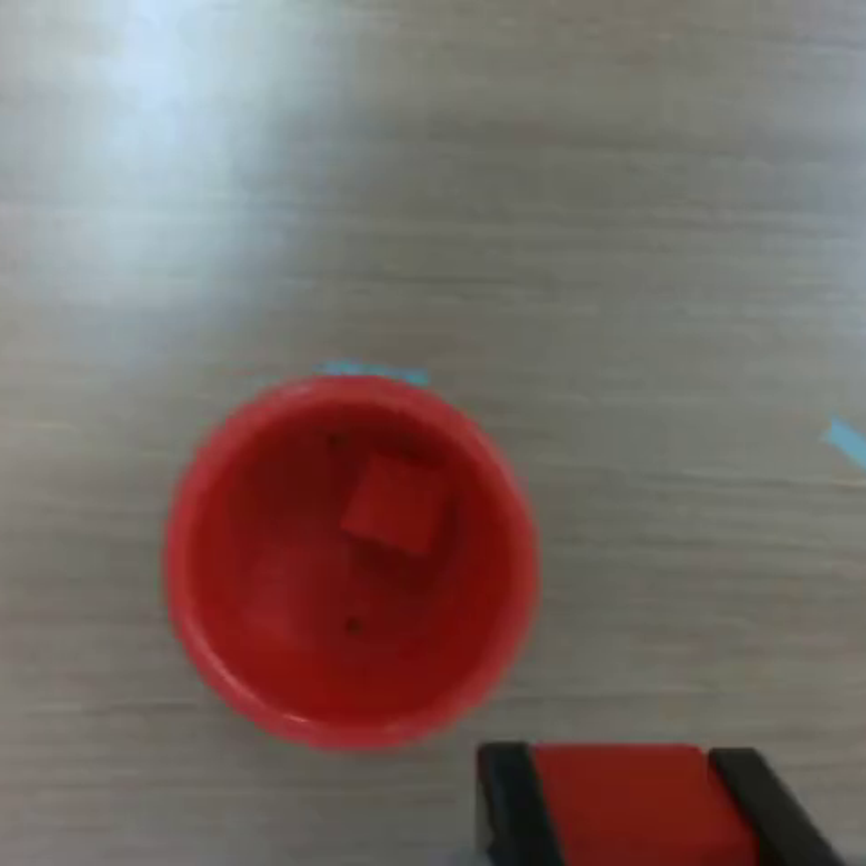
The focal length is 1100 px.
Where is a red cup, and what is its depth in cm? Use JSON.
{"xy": [352, 533], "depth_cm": 31.9}
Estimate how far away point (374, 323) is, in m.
0.352
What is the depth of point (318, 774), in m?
0.356
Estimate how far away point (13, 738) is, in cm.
34.7
